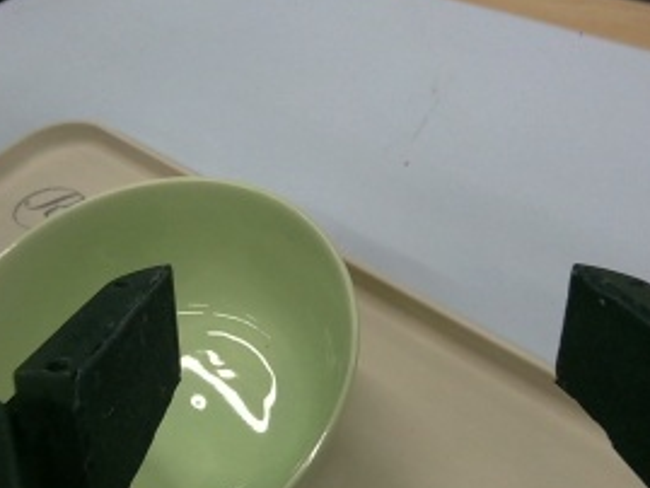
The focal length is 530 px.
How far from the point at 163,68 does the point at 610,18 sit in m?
0.30

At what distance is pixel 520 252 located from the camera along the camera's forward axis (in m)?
0.23

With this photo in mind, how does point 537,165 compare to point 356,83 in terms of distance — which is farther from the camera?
point 356,83

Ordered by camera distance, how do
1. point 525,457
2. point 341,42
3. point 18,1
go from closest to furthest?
1. point 525,457
2. point 341,42
3. point 18,1

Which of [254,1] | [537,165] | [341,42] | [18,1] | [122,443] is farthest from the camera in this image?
[18,1]

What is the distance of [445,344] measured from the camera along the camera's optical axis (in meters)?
0.20

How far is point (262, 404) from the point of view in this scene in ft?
0.61

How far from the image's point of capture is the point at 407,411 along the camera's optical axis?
7.26 inches

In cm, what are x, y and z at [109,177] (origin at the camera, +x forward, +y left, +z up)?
(27.8, 11.4, 3.5)

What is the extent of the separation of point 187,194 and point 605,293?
13.2 cm

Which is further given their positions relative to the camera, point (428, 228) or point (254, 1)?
point (254, 1)

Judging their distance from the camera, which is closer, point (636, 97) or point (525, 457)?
point (525, 457)

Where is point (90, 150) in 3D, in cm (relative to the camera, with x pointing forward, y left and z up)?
(29.4, 13.1, 5.2)

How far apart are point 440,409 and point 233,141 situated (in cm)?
18.1

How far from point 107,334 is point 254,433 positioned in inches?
4.87

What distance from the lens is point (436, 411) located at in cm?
18.3

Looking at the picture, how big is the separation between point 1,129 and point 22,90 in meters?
0.04

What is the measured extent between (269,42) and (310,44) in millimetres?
29

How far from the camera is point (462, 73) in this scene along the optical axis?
1.019ft

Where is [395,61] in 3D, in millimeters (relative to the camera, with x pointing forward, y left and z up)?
(324, -43, 111)

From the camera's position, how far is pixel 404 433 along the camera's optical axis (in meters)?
0.18

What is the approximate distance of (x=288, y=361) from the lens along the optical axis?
187 mm

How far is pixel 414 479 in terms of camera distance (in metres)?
0.17
